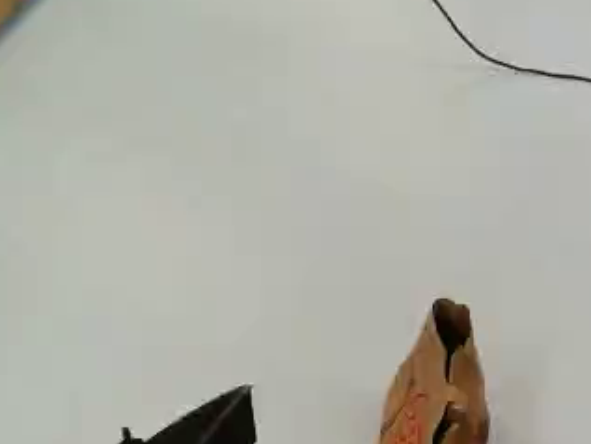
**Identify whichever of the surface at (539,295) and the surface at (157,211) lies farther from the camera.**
surface at (157,211)

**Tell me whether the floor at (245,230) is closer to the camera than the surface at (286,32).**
yep

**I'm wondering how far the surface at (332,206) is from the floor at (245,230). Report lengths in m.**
0.221

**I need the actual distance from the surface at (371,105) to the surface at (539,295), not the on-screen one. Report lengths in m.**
0.736

